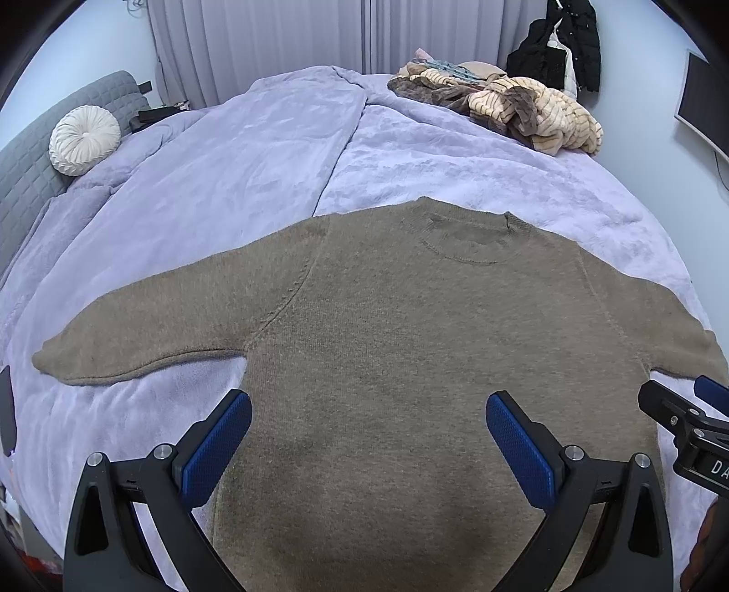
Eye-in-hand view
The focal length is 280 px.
Would the brown knitted sweater located at x=410, y=328 be more than 500 mm from the camera in this shot? (Y/N)
N.
Could you estimate how far the lilac bed cover located at x=255, y=160 is from the camera (mm)? No need to be exact.
The z-distance from the camera to the lilac bed cover located at x=255, y=160 is 419 mm.
For this image, is pixel x=499, y=532 less than 80 mm away from the camera? (Y/N)
N.
distance from camera to pixel x=469, y=228 (mm)? No need to be exact.
The z-distance from the camera to pixel x=469, y=228 is 314 mm.
Give the depth of pixel x=353, y=82 relative to the camera. Measure in mm. No need to be exact.
The scene depth at pixel x=353, y=82 is 880 mm.
